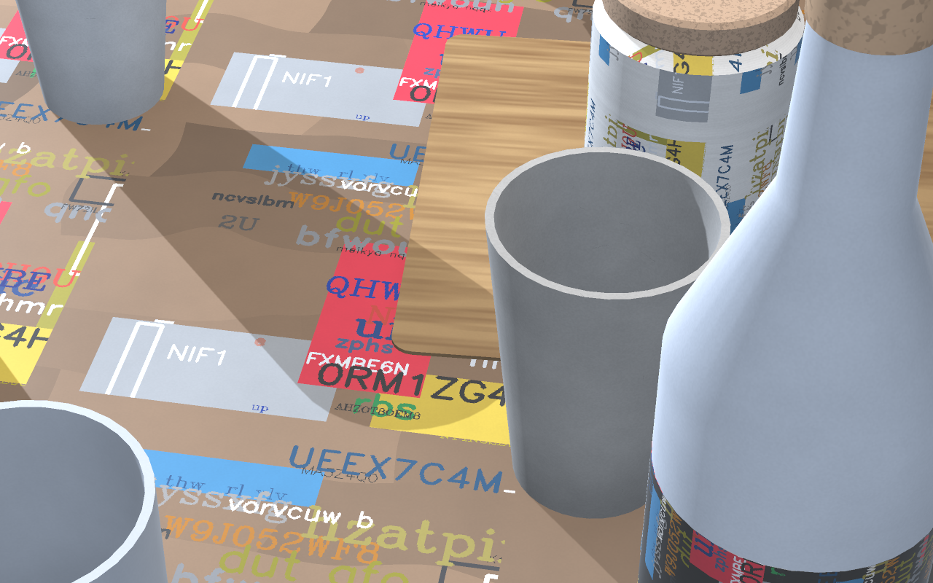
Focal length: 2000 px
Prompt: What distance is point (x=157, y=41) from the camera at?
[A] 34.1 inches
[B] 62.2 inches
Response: A

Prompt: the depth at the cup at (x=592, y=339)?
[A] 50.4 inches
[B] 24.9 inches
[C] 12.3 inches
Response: B

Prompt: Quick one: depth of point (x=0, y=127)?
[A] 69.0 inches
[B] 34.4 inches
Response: B

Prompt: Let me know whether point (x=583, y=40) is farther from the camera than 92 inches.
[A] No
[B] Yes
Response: A

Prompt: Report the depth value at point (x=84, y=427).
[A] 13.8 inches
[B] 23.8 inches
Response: B

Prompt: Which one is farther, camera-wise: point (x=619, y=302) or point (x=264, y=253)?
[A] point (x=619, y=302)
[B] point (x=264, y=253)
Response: B

